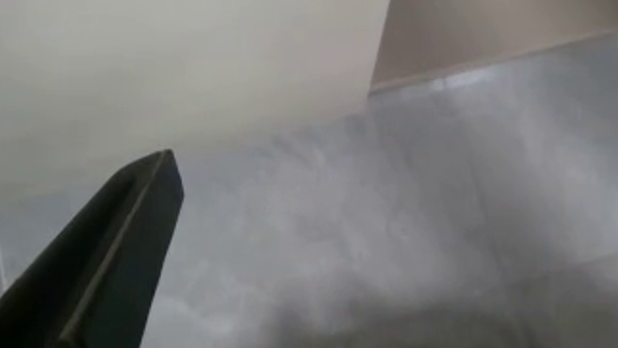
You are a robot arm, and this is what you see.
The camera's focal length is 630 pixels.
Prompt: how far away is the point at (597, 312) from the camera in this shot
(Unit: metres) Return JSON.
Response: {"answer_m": 0.727}

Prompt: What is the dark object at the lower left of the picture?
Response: It looks like a black finger of the gripper that the camera is mounted on.

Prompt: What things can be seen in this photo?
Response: A grey tiled floor, a plain off-white surface, a brownish surface in the upper right, and part of a black gripper.

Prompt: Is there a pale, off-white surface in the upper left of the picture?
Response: Yes, a plain off-white surface fills the upper left.

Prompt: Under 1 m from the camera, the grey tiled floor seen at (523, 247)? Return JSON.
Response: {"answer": true}

